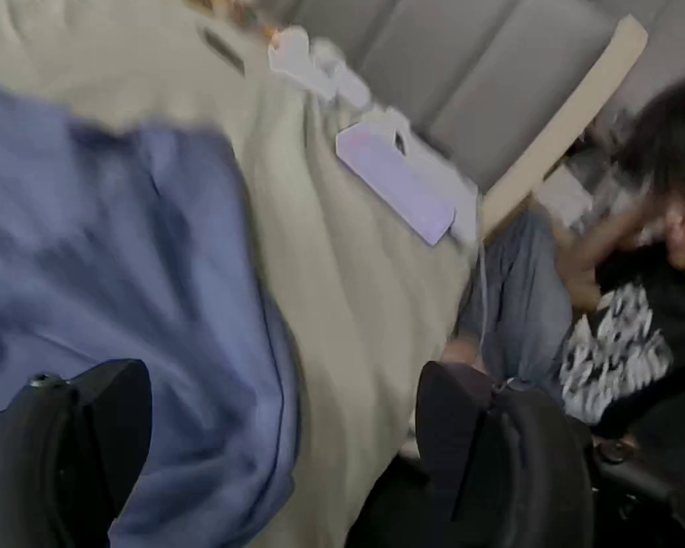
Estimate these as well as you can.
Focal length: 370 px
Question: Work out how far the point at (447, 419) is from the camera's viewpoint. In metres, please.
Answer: 0.102 metres

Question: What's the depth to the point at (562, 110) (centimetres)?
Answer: 49.9 centimetres

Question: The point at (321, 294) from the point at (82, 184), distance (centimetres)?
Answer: 18.1 centimetres

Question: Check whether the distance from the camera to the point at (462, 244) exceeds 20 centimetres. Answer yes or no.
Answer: yes

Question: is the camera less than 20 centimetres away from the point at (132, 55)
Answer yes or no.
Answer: no

